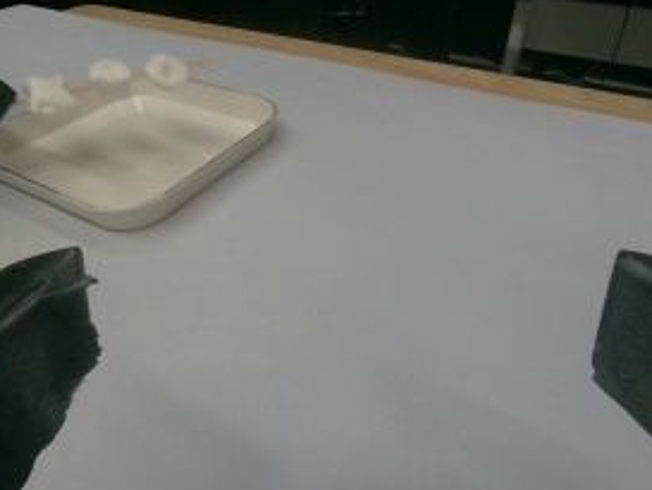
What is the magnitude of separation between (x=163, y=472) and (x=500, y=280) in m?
0.16

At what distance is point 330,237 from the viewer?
25.9cm

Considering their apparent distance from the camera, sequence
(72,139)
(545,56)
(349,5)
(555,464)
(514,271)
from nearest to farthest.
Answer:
(555,464) < (514,271) < (72,139) < (545,56) < (349,5)

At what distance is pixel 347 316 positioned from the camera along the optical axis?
21.8cm

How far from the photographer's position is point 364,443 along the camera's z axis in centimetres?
17.4

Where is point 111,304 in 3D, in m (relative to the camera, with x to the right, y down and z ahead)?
(-0.094, 0.026, 0.220)

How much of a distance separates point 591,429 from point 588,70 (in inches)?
68.44

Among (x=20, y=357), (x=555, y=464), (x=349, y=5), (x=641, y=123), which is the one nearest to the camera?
(x=20, y=357)

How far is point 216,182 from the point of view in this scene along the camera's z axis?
29.7cm

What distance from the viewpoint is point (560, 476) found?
0.17m

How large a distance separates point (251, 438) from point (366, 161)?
0.628 ft

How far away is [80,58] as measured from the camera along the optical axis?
462 mm

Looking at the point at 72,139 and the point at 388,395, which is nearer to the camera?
the point at 388,395

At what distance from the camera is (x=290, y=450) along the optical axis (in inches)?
6.72

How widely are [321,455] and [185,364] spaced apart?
2.47 inches

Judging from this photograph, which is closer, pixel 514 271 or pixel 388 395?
pixel 388 395

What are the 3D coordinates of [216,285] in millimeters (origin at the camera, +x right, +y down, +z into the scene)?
(-50, 18, 231)

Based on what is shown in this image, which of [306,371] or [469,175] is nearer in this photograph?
[306,371]

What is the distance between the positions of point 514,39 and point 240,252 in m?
1.58

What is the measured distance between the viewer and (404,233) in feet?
0.86

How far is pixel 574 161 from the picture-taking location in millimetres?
319

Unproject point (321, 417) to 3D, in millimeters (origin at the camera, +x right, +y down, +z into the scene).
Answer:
(-2, 59, 181)

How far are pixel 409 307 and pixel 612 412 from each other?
8.0cm
